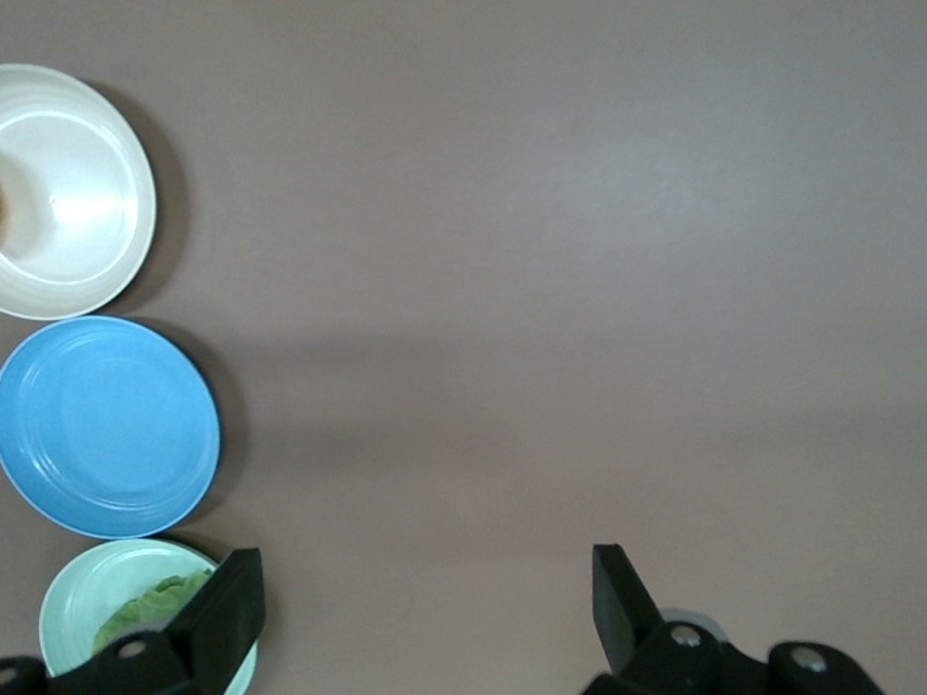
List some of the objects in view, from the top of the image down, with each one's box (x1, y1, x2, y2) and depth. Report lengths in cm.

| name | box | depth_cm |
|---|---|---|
| white bowl | [0, 64, 156, 320] | 47.3 |
| blue plate | [0, 317, 220, 539] | 50.5 |
| light green bowl | [39, 539, 256, 695] | 51.2 |
| green lettuce leaf | [93, 569, 211, 654] | 50.2 |

